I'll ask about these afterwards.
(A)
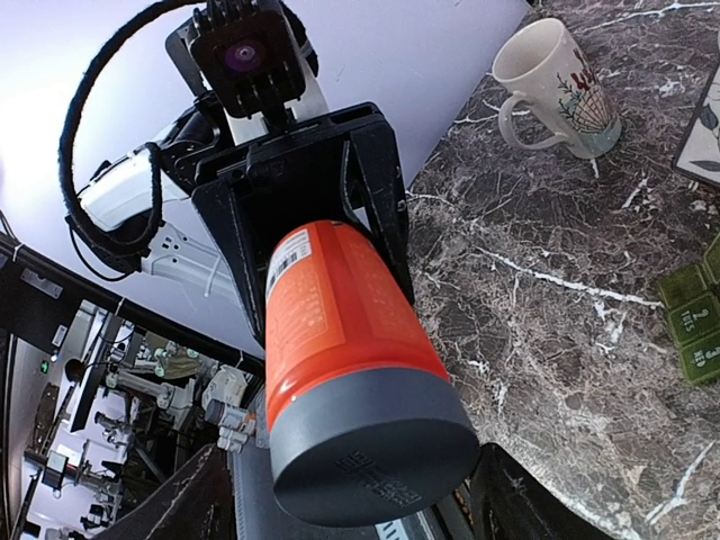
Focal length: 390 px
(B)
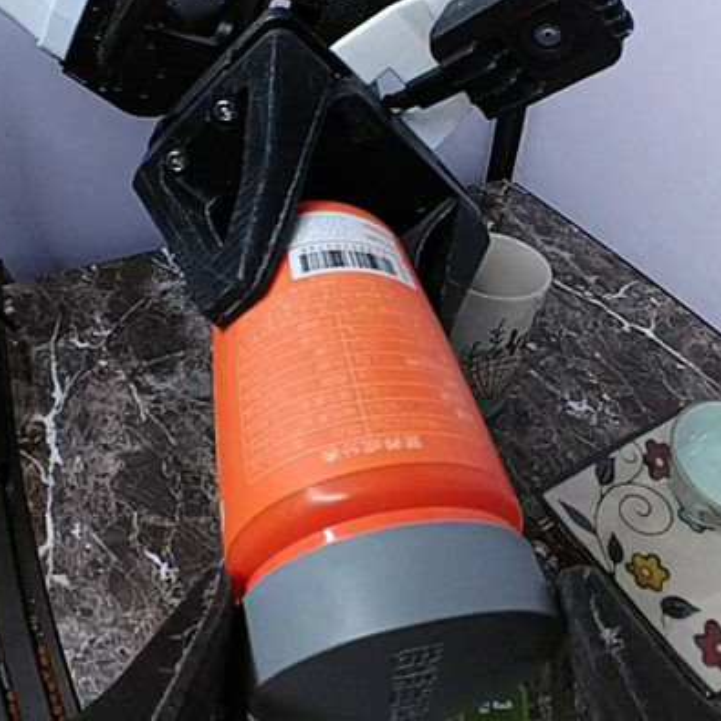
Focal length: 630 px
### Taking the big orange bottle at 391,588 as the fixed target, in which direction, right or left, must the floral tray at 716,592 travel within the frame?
left

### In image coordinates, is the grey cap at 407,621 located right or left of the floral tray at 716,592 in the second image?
left

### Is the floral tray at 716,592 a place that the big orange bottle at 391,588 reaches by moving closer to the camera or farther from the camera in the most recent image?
farther

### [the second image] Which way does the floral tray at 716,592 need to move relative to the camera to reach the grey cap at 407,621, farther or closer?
closer

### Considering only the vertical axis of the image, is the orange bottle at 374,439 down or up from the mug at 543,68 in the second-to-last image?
down

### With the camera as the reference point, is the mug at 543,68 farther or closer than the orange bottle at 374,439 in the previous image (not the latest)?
farther

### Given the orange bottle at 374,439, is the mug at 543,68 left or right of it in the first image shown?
right

